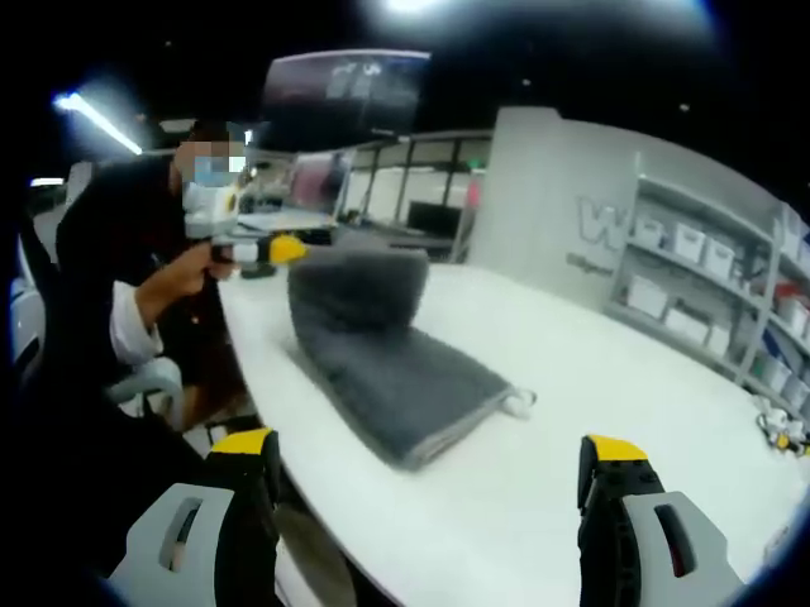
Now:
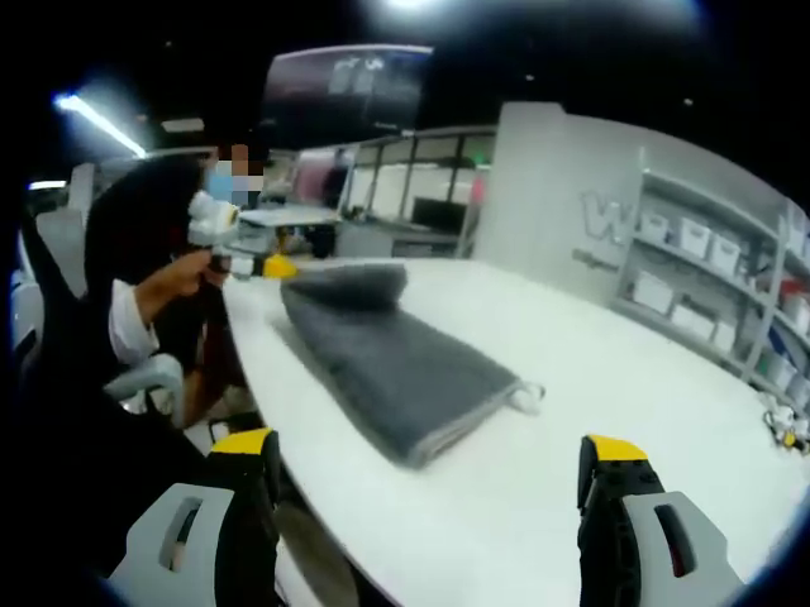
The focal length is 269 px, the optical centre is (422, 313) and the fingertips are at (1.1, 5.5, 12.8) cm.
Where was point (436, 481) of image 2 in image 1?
[432, 483]
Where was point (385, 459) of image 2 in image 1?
[382, 462]
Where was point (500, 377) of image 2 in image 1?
[493, 383]
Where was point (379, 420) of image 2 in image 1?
[376, 425]
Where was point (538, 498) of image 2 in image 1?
[530, 500]
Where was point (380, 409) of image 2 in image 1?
[377, 414]
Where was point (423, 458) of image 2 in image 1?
[419, 461]
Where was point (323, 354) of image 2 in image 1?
[322, 362]
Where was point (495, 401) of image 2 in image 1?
[488, 406]
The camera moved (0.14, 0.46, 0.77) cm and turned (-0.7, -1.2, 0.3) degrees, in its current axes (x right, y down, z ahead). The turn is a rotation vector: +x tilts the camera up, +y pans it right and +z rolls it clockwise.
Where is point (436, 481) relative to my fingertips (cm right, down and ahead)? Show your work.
In image 1: (432, 483)
Lens distortion: too large to triangulate
Estimated depth ≈ 17.9 cm
Right of the camera ≈ 1.1 cm
Down from the camera ≈ 13.0 cm
From the fingertips = (right, down, depth) − fingertips = (1.1, 13.0, 17.9) − (1.1, 5.5, 12.8) = (0.0, 7.5, 5.1) cm
Would closing now pinch that exact spot? no
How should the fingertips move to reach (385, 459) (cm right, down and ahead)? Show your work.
In image 1: (382, 462)
Lens distortion: too large to triangulate
Estimated depth ≈ 19.2 cm
Right of the camera ≈ -3.0 cm
Down from the camera ≈ 11.7 cm
From the fingertips = (right, down, depth) − fingertips = (-3.0, 11.7, 19.2) − (1.1, 5.5, 12.8) = (-4.1, 6.2, 6.4) cm
Would closing now pinch that exact spot? no
